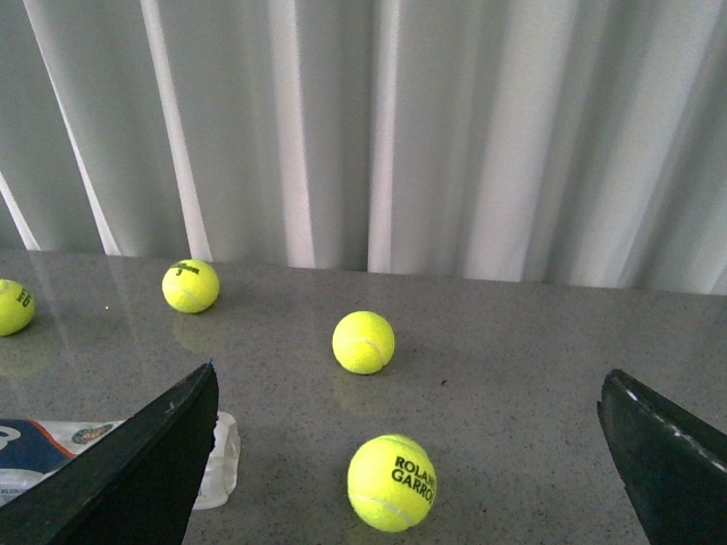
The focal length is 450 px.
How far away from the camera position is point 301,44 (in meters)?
0.531

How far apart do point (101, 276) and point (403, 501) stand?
0.563 m

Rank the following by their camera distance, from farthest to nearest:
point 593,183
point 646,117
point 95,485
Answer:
point 593,183, point 646,117, point 95,485

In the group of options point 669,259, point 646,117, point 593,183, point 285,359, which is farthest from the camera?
point 669,259

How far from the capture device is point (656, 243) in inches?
26.80

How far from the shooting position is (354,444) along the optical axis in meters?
0.417

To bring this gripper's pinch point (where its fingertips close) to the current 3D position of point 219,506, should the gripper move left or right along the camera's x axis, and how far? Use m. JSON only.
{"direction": "left", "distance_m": 0.124}

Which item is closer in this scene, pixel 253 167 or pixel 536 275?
pixel 253 167

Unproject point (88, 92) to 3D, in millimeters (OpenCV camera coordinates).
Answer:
(-361, -243, 586)

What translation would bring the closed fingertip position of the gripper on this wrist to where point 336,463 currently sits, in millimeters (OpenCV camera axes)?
(-32, 142, 298)

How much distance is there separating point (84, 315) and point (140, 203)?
0.200m

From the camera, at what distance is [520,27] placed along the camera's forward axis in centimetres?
52.1

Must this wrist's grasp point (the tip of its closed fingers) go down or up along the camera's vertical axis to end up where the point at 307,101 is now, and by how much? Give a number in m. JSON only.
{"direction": "up", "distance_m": 0.244}

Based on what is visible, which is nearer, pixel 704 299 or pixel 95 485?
pixel 95 485

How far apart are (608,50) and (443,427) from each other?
1.609ft

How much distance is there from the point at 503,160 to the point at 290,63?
30.0 centimetres

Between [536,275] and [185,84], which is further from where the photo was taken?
[536,275]

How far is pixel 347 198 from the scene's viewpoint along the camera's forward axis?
669 millimetres

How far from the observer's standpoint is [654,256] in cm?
69.2

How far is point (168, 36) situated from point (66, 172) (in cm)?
29.4

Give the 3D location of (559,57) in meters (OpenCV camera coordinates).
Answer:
(0.228, -0.258, 0.523)

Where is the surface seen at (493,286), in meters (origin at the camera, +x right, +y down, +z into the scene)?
(0.191, 0.013, 0.666)

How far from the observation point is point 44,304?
59.7cm

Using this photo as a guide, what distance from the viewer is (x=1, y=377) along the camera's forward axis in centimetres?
48.3

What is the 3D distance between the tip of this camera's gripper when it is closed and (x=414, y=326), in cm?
48.3

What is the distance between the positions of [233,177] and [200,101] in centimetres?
11.5

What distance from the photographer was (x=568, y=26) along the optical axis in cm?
50.7
